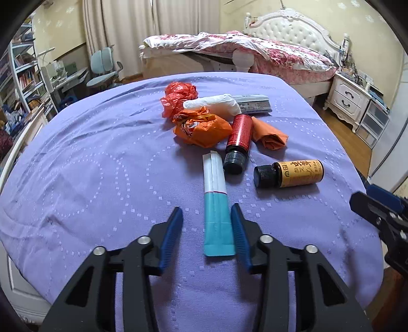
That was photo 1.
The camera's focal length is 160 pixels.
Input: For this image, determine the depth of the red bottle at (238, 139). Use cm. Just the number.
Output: 14.8
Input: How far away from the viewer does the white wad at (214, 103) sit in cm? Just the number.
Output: 16.3
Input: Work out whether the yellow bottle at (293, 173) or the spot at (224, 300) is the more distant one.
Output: yellow bottle at (293, 173)
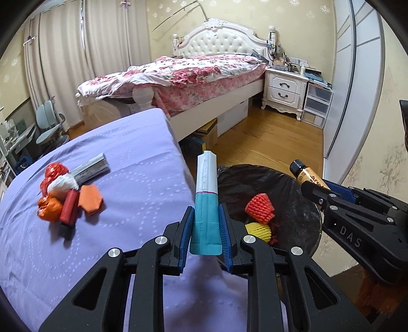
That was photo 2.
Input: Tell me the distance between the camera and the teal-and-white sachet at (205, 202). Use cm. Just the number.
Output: 12.0
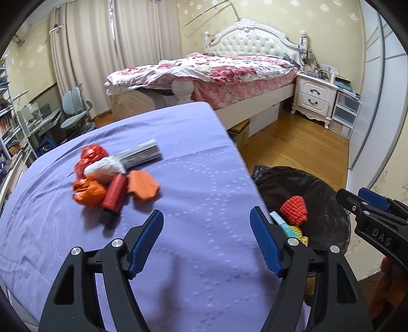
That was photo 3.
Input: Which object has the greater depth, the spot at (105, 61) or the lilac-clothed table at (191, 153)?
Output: spot at (105, 61)
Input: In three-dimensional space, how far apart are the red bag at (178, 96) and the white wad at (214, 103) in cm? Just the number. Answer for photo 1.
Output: 6.4
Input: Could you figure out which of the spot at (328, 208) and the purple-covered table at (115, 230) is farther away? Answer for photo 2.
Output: purple-covered table at (115, 230)
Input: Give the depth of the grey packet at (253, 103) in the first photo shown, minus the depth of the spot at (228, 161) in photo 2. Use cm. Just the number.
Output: -92.0
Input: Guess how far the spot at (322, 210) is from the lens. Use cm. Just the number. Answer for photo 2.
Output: 10.2
